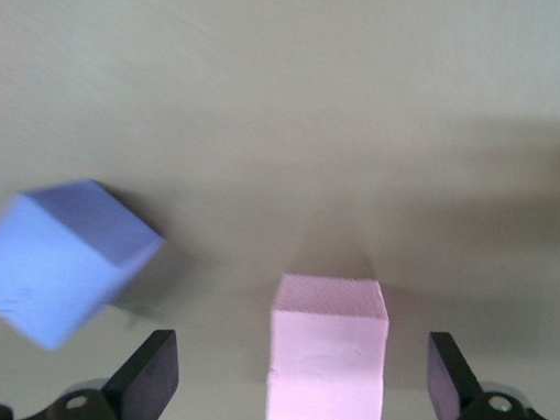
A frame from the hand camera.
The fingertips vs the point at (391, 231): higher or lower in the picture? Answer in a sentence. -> The fingertips are lower in the picture.
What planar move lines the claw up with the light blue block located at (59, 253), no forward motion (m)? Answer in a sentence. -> Move 0.124 metres left and 0.029 metres up to align with the light blue block located at (59, 253).
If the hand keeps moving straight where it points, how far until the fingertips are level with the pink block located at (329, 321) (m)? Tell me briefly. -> The pink block located at (329, 321): 0.050 metres.
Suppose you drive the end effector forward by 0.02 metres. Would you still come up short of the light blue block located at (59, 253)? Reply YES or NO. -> YES
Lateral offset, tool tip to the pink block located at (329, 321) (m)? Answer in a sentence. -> It comes to 0.010 metres right.
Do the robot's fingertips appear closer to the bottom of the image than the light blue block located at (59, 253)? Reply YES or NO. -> YES.
